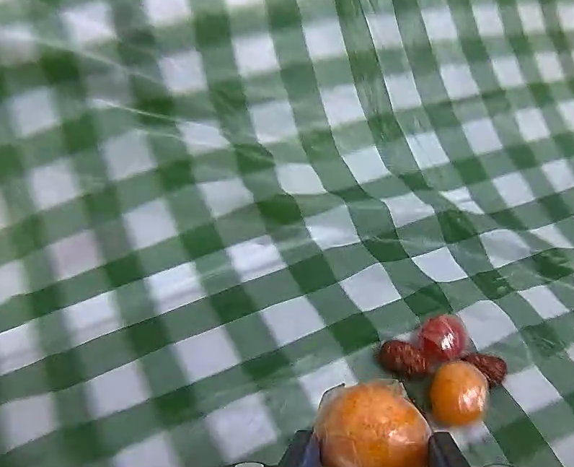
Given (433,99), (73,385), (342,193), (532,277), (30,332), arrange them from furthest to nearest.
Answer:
1. (433,99)
2. (342,193)
3. (532,277)
4. (30,332)
5. (73,385)

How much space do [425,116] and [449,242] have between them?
0.434 ft

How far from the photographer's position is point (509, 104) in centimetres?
48.5

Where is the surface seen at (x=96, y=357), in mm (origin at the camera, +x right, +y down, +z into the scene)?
(-126, 76, 329)

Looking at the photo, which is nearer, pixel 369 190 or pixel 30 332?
pixel 30 332

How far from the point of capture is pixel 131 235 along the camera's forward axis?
0.39 metres

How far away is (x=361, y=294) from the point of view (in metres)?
0.37

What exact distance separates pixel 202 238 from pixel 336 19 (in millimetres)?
220

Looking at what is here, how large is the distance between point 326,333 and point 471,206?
0.591 ft

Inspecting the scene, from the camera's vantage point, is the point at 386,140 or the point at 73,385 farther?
the point at 386,140

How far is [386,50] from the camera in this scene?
460mm

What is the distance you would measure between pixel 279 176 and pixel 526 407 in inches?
9.90

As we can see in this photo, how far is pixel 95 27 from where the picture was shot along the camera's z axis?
369mm

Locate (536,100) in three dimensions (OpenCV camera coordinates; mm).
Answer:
(247, -143, 493)

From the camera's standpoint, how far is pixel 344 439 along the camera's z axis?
131 millimetres

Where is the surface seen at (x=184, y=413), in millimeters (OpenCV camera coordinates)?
(-63, 105, 304)

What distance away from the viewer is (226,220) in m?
0.40

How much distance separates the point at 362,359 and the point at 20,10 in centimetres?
35.4

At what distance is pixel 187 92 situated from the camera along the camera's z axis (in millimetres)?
410

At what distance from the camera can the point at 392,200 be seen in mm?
423

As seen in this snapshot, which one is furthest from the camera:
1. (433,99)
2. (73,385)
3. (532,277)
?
(433,99)

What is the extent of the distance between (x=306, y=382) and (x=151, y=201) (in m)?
0.18

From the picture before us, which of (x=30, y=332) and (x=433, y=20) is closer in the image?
(x=30, y=332)
